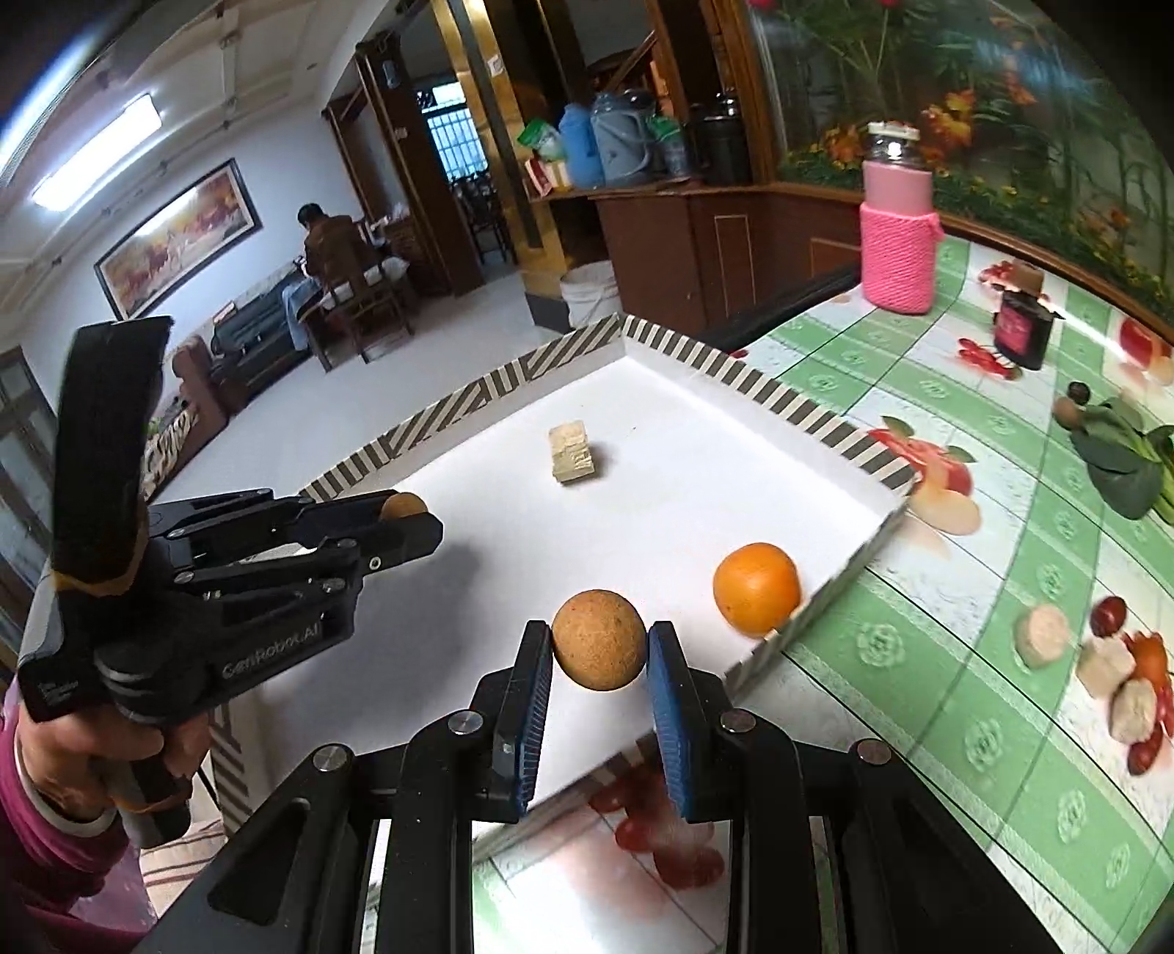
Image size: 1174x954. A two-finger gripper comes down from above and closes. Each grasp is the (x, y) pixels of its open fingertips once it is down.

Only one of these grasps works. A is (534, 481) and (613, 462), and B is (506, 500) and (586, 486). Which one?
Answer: A

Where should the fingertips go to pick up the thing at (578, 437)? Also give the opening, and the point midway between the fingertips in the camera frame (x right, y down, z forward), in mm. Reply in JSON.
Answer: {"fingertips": [[536, 472], [613, 459]], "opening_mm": 43, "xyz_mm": [-9, -30, 243]}

